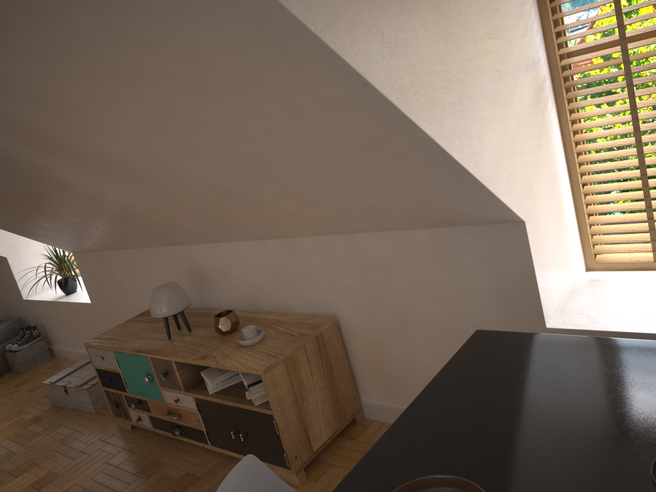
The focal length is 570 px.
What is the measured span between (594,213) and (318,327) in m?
1.44

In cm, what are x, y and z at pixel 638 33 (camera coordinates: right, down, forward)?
(124, -75, 227)

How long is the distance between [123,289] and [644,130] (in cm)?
370

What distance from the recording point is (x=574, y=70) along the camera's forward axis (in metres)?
2.49

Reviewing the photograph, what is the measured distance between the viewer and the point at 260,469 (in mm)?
1591

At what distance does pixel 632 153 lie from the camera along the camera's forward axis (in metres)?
2.43

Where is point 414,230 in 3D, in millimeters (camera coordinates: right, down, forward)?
(394, 41, 2575)

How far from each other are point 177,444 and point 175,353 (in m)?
0.70

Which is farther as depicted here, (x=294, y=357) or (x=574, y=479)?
(x=294, y=357)

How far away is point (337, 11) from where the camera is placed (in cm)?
143

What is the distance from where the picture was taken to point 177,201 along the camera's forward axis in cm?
284

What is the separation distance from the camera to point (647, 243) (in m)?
2.63

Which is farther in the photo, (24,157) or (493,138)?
(24,157)

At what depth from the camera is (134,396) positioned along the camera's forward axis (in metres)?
3.57

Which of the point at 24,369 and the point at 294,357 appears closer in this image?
the point at 294,357

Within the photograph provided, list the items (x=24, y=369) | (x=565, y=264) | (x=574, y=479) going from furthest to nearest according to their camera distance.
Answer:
1. (x=24, y=369)
2. (x=565, y=264)
3. (x=574, y=479)

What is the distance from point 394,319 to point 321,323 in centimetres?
41

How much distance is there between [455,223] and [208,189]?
1111mm

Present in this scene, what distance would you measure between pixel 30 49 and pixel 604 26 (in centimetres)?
217

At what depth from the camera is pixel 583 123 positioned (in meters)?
2.54

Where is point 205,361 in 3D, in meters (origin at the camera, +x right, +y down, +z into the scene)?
(-0.63, 0.72, 2.91)

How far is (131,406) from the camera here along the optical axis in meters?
3.57

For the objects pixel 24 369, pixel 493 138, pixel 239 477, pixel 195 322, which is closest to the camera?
pixel 239 477
